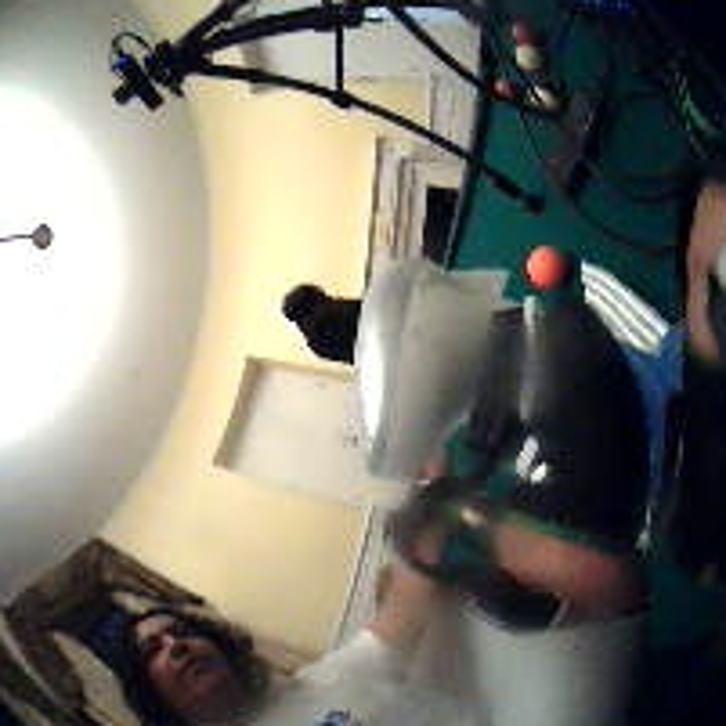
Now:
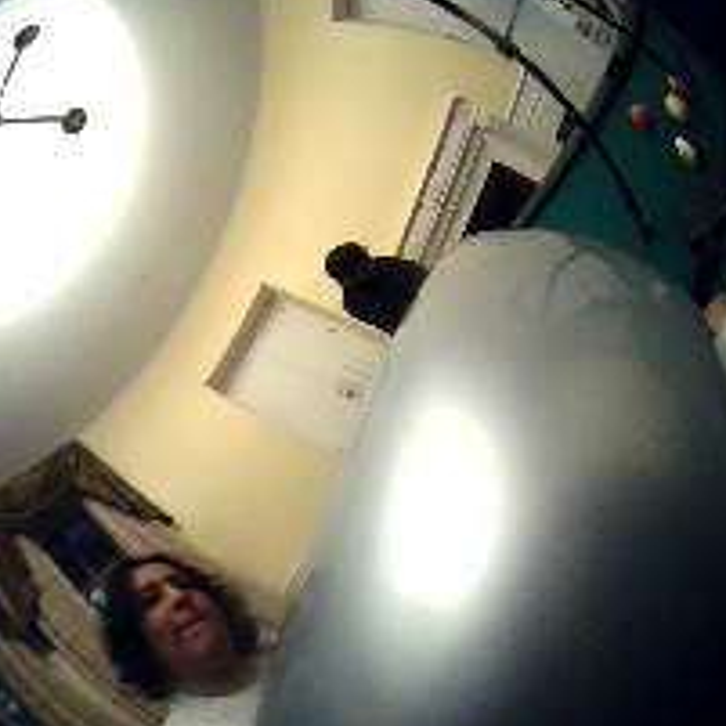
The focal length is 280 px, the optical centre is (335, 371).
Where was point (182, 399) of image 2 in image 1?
[192, 482]
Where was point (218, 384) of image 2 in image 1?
[224, 462]
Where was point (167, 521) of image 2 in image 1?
[199, 603]
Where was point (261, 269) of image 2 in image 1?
[243, 345]
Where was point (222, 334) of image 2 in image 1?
[218, 413]
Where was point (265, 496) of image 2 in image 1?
[291, 561]
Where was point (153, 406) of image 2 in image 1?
[166, 494]
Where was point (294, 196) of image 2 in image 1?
[257, 270]
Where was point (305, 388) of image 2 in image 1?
[308, 447]
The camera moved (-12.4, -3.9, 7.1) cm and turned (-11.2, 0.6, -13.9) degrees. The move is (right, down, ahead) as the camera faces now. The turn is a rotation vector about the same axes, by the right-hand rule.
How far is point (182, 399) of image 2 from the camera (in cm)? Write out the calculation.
Match in image 1: (192, 482)
Lens distortion: too large to triangulate
Depth: about 287.7 cm
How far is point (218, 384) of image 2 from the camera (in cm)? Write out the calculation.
Match in image 1: (224, 462)
Lens distortion: too large to triangulate
Depth: about 310.2 cm
